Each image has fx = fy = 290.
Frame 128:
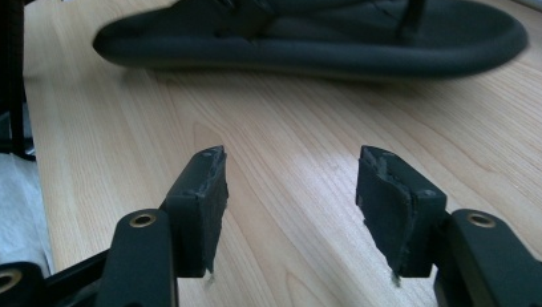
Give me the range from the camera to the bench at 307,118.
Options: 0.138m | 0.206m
0.206m
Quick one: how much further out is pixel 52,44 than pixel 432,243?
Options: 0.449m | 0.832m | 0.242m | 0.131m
0.242m
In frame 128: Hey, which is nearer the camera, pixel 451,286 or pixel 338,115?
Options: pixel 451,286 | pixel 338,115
pixel 451,286
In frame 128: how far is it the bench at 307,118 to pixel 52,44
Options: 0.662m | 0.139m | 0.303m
0.303m
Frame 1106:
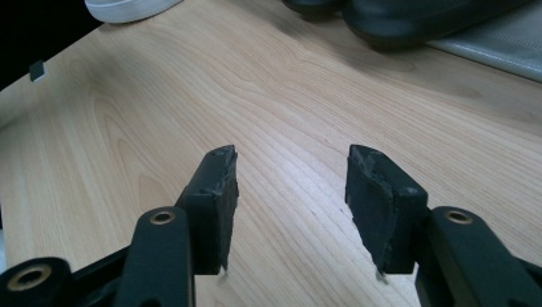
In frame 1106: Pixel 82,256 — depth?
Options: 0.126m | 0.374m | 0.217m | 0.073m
0.217m
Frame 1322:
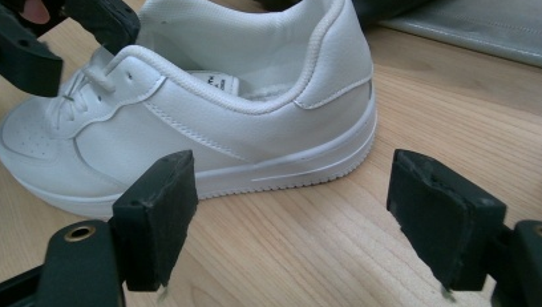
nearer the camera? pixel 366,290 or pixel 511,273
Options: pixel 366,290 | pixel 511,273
pixel 511,273
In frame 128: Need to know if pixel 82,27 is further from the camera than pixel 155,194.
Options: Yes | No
Yes
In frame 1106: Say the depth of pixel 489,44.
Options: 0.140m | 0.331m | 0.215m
0.215m
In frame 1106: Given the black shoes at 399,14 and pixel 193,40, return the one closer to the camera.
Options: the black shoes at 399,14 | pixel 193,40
the black shoes at 399,14
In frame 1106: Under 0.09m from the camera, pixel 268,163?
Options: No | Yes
No
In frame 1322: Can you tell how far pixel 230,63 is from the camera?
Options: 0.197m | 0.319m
0.197m
